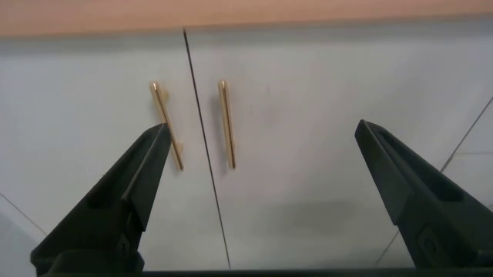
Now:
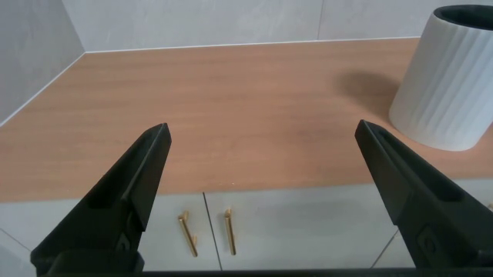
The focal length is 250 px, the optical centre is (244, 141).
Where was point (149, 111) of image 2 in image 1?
out of view
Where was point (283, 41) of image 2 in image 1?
out of view
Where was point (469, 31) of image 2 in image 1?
out of view
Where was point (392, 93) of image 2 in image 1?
out of view
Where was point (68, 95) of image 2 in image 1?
out of view
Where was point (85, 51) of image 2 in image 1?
out of view
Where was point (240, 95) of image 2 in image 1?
out of view
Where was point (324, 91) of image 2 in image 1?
out of view
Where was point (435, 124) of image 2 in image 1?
out of view
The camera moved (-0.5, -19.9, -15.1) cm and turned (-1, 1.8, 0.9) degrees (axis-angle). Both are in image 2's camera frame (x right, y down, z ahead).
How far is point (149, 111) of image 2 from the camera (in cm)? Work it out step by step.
Match in image 1: out of view, so can't triangulate
Estimated depth ≈ 53.5 cm
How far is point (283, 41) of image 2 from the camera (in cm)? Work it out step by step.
Match in image 1: out of view, so can't triangulate
Estimated depth ≈ 84.3 cm
